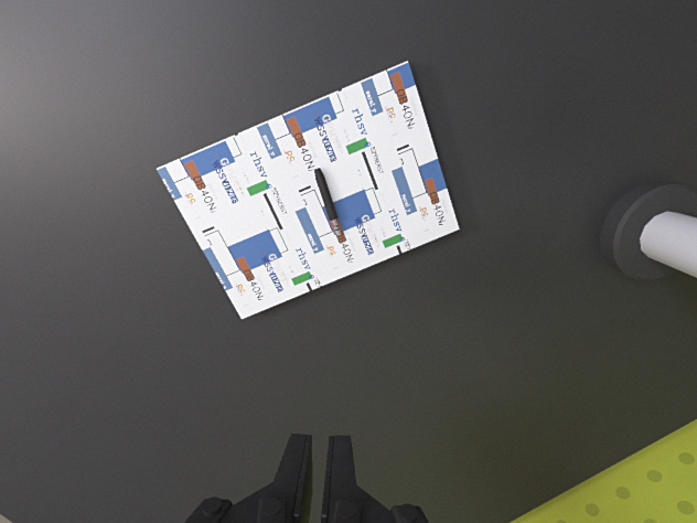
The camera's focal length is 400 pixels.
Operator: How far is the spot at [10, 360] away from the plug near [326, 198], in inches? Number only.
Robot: 12.3
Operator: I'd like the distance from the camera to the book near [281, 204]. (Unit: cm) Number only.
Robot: 31.8
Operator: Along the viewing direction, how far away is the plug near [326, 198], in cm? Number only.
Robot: 31.3
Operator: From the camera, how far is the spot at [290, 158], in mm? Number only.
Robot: 307
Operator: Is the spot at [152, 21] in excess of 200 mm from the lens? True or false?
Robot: true
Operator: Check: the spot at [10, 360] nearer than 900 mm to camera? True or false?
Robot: true
